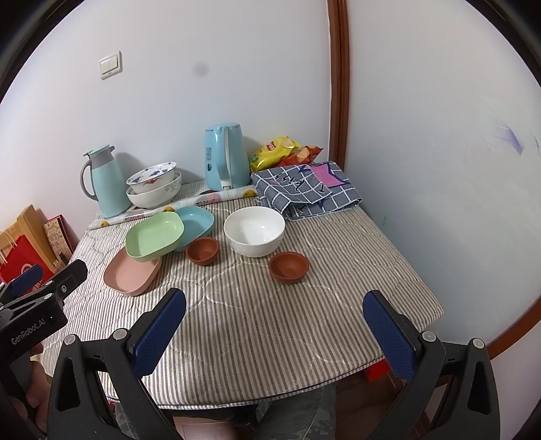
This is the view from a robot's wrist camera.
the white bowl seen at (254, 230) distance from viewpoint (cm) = 45
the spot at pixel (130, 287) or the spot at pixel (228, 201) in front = spot at pixel (130, 287)
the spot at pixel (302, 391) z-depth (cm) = 24
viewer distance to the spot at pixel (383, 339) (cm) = 8
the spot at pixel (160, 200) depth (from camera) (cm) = 54
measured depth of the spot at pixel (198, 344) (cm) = 28
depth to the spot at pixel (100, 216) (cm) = 57
